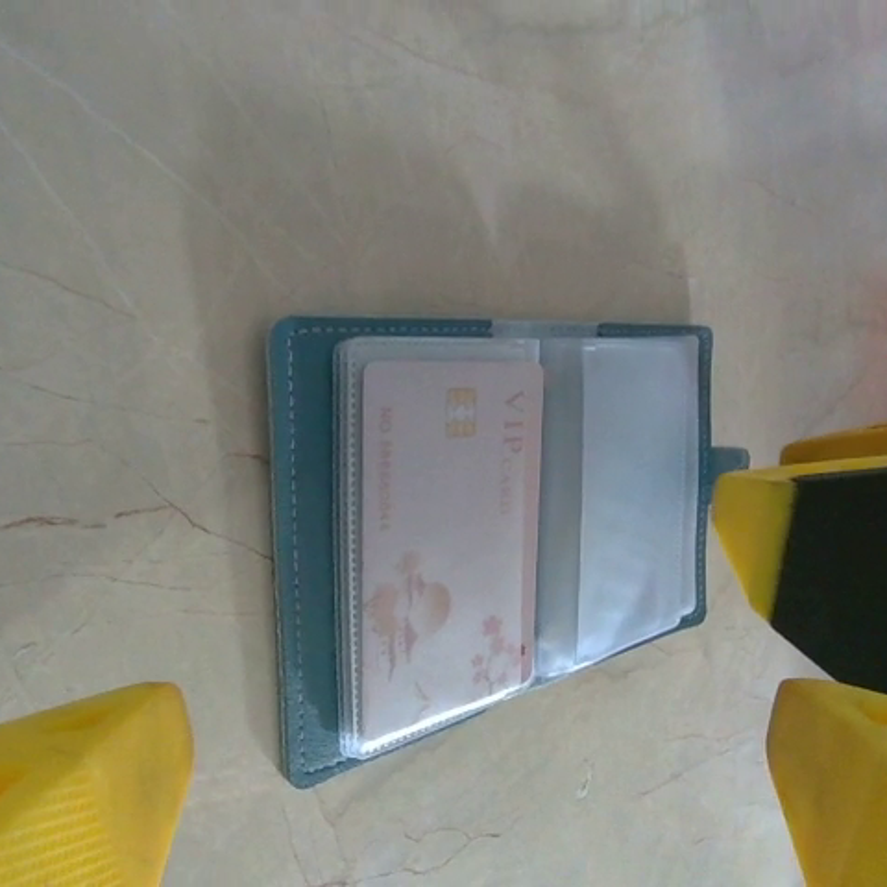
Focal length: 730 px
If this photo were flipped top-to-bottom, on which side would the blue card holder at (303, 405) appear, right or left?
Left

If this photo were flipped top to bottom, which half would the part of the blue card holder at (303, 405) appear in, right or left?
Left

